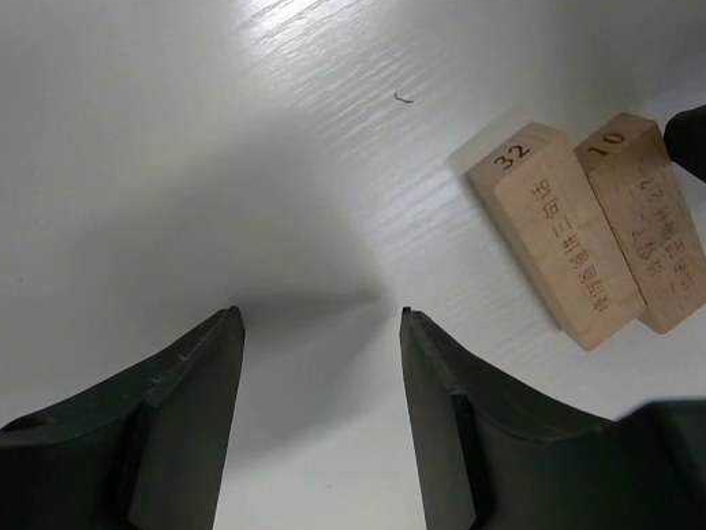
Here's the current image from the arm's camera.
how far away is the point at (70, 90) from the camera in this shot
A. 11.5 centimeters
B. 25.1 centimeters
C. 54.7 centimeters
A
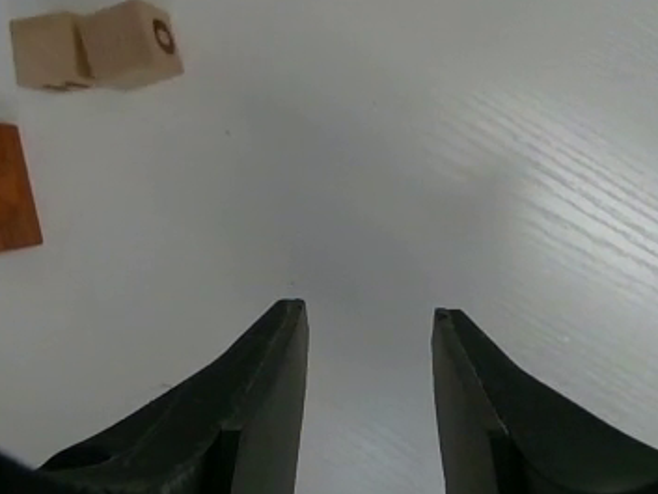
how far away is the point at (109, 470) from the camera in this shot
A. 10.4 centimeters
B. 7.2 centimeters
B
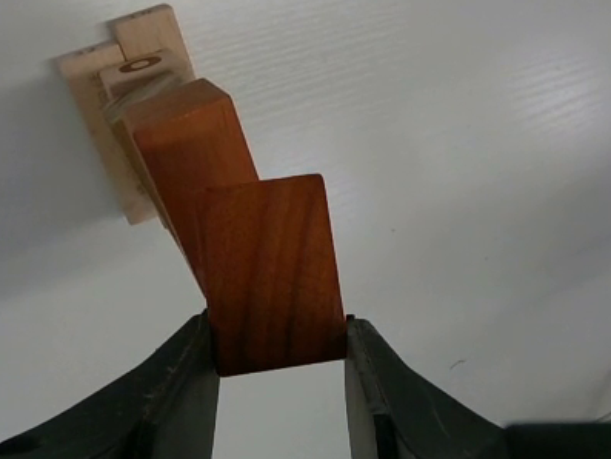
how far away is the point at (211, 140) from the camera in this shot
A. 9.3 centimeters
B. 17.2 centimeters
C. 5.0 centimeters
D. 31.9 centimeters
B
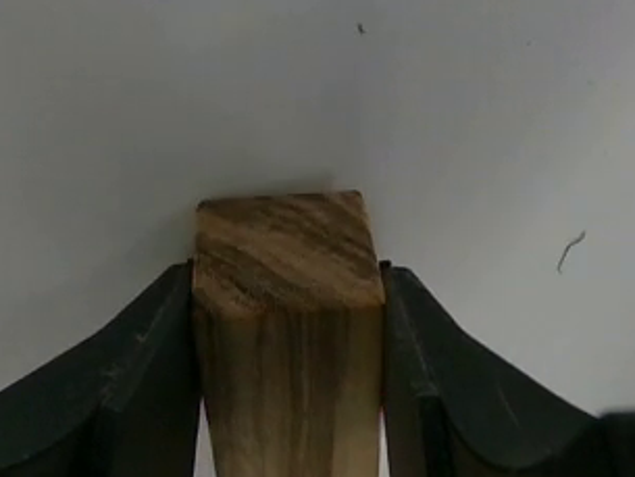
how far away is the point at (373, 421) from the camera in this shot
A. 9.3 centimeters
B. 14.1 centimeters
B
